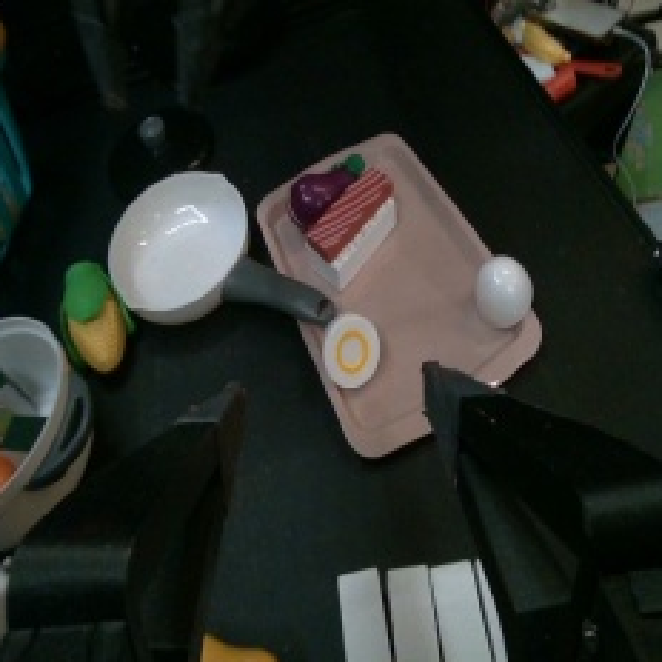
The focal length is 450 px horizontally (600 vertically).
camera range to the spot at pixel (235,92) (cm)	49
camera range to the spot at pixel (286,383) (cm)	32
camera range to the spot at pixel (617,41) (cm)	79
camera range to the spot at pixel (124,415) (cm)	32
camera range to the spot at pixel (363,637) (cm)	21
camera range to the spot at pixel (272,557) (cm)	27
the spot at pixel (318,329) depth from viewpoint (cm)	32
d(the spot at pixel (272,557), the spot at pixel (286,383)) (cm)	9
